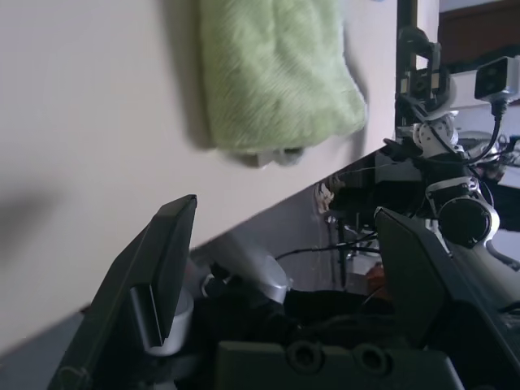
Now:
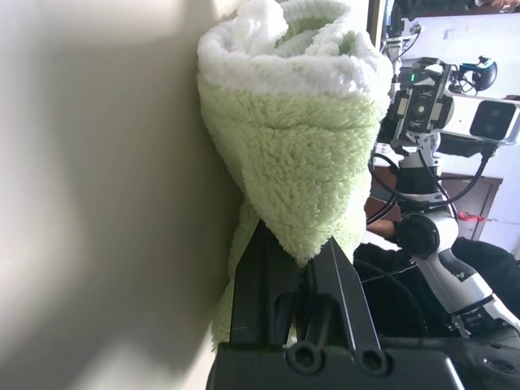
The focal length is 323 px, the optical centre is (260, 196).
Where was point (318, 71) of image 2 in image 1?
out of view
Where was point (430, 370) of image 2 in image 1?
on the gripper
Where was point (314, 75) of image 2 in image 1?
out of view
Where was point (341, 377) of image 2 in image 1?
on the gripper
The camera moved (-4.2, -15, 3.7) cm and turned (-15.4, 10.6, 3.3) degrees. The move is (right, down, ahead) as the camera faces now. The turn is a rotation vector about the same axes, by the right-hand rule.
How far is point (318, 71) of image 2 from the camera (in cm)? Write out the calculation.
Same point in image 1: out of view, so can't triangulate
Depth ≈ 7.2 cm
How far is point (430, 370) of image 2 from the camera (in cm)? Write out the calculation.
Same point in image 1: it moves with the camera, so can't triangulate
Depth ≈ 6.1 cm
